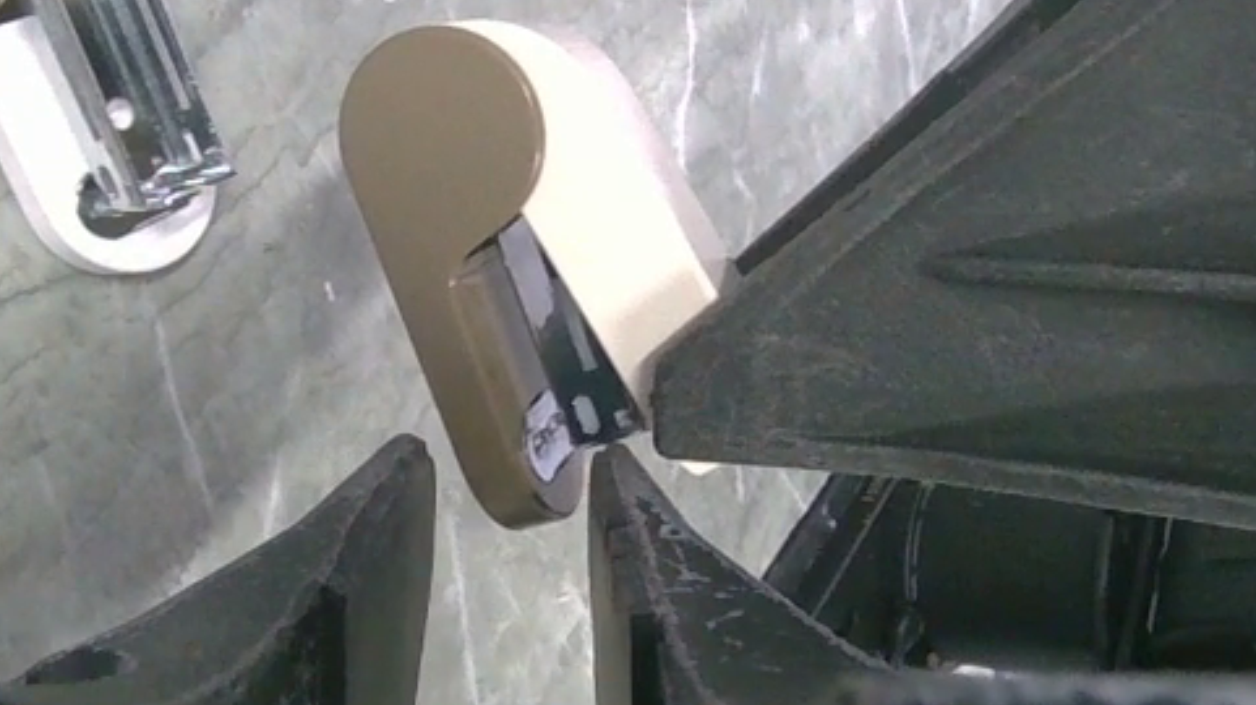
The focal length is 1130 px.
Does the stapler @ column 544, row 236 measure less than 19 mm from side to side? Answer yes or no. no
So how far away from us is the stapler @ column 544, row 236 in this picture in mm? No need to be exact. 132
